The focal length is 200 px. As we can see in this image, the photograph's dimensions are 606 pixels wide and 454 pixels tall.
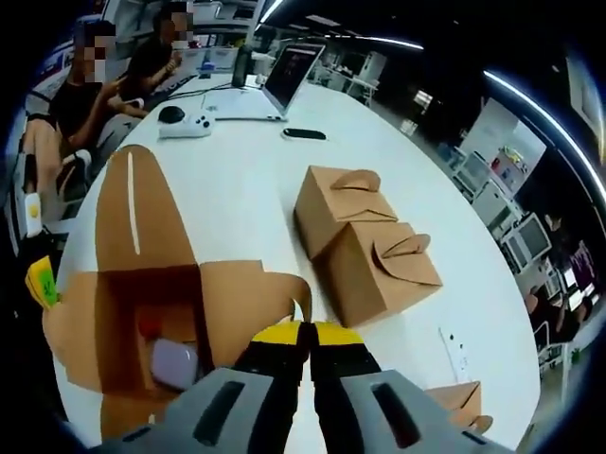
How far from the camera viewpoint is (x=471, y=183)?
2103mm

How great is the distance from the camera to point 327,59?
12.681 feet

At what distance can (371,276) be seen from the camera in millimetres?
166

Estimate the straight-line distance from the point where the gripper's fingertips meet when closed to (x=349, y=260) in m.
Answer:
0.081

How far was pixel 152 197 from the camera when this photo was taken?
104 mm

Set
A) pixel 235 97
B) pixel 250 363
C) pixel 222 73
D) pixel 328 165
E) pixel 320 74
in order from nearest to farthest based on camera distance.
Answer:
pixel 250 363 → pixel 328 165 → pixel 235 97 → pixel 222 73 → pixel 320 74

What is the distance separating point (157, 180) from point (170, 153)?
300mm

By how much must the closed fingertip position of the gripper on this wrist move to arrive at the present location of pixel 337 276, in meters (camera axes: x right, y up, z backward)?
(0.023, 0.000, -0.094)

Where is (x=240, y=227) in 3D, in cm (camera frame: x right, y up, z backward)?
(-9.0, 0.1, -25.8)

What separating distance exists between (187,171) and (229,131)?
18.2 centimetres

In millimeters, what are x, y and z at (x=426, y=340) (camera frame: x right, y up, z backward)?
(172, -163, -217)

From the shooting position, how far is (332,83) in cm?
431.6

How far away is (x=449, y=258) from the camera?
0.350 m

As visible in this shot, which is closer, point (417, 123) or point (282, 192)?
point (282, 192)

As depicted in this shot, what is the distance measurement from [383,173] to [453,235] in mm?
249

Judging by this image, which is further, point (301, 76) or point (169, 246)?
point (301, 76)

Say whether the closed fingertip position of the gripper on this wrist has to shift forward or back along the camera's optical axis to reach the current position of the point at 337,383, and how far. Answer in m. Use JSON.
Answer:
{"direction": "back", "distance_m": 0.075}

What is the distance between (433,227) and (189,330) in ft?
1.612

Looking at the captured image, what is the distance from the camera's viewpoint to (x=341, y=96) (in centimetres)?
117.2

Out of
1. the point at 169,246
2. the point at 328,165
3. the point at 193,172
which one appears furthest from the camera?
the point at 328,165

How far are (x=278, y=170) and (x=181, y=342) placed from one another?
31.8 cm

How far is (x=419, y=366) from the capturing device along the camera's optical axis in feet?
0.619

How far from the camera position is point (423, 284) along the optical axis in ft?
0.560

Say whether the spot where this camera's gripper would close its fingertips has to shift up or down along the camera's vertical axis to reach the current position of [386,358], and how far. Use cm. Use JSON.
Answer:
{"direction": "down", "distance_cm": 10.4}

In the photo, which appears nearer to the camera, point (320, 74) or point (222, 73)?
point (222, 73)

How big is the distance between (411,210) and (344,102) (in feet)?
3.049

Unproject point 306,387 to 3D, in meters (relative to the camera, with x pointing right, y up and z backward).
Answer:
(-0.001, -0.160, -0.154)
